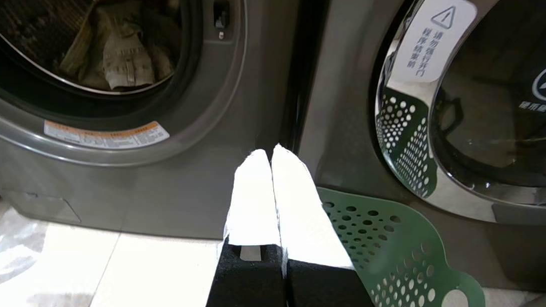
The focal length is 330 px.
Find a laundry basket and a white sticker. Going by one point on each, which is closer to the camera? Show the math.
Laundry basket: at (390, 239), depth ≈ 60.8 cm
White sticker: at (445, 14), depth ≈ 31.7 cm
Depths: 31.7 < 60.8
Closer: white sticker
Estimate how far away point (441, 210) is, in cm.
55.2
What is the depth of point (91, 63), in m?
0.640
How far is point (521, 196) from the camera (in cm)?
48.9
